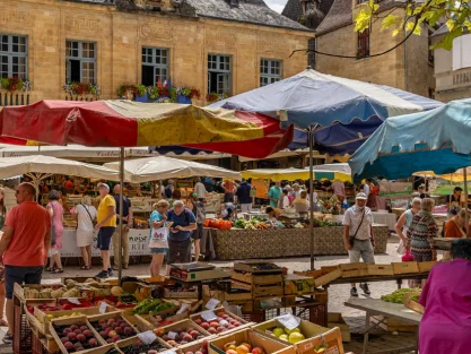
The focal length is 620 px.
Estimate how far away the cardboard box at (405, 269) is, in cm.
768.9
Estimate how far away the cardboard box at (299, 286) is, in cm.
696.5
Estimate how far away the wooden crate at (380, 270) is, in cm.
757.0
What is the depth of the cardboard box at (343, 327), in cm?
779.3
